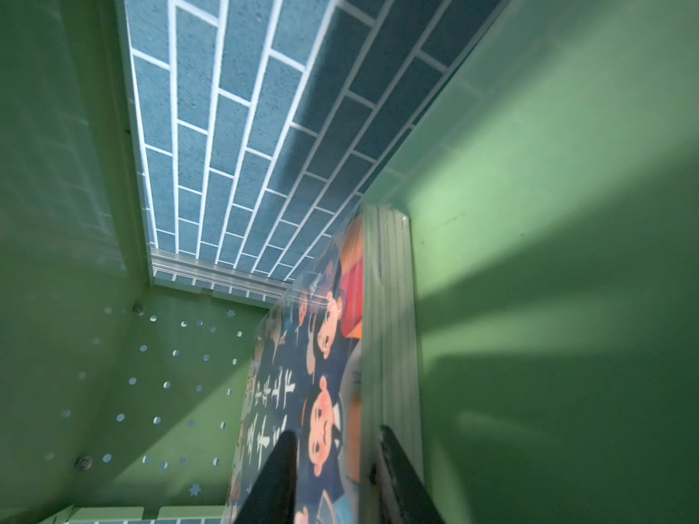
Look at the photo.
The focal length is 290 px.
For this image, determine the depth of the point at (556,442).
Approx. 7.2 cm.
Between the point at (315,291) and the point at (605,131), how far is it?
Approx. 13.3 cm.
Checking: how far is the point at (209,209) from the point at (288,23)?
Approx. 31.7 cm.
The point at (315,291) is how far from the camera?
Approx. 17.1 cm.
Verify: the point at (288,23) has smaller depth from the camera than the point at (605,131).
No.
